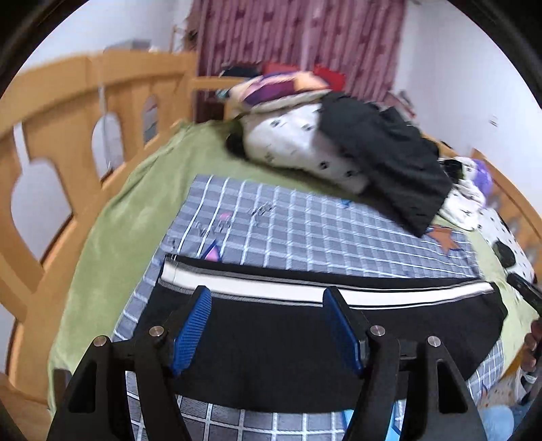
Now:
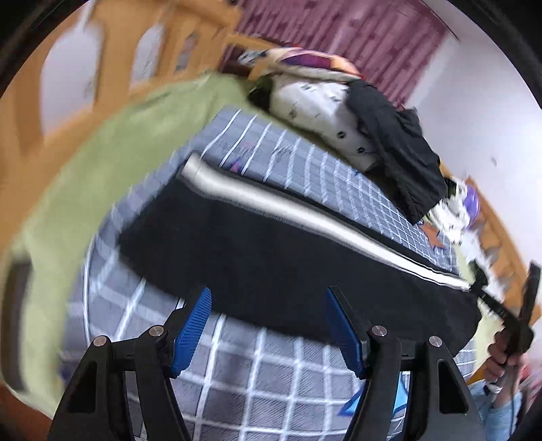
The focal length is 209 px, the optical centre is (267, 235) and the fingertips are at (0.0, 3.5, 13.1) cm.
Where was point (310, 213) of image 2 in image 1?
[288, 288]
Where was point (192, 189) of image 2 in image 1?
[175, 289]
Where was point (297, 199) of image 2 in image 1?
[274, 275]
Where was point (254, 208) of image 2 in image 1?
[233, 295]
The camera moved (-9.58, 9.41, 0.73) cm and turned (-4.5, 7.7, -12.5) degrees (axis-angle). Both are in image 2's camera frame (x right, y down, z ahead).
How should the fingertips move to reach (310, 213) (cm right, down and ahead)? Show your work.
Match in image 1: (288, 288)
Lens distortion: small
Corrected for the turn = (288, 288) rotated by (4.5, -7.7, 12.5) degrees = (250, 271)
Parallax in x = 250 - 310 = -60 px
Pixels from centre = 250 - 267 = -17 px
Depth = (focal length * move right - pixels from centre * move ahead) / parallax = (209 * (-9.58) - (-17) * 0.73) / (-60) = (-2002.22 - (-12.41)) / (-60) = -1989.81 / (-60) = 33.2 cm
Right of the camera = (x - centre x) * depth / focal length = (310 - 267) * 33.2 / 209 = 6.8 cm
Down from the camera = (y - centre y) * depth / focal length = (213 - 235) * 33.2 / 209 = -3.5 cm
Offset = (right, down, depth) - fingertips = (6.8, -3.5, 33.2) - (0.0, 3.5, 13.1) = (6.8, -7.0, 20.1) cm
If I closed now, would that point be between the fingertips? no
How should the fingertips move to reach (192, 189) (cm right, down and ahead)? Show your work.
Match in image 1: (175, 289)
Lens distortion: too large to triangulate
Depth: about 26.3 cm
Right of the camera: about -10.1 cm
Down from the camera: about -6.2 cm
Offset = (right, down, depth) - fingertips = (-10.1, -6.2, 26.3) - (0.0, 3.5, 13.1) = (-10.1, -9.7, 13.2) cm
If I closed now, would that point be between the fingertips? no
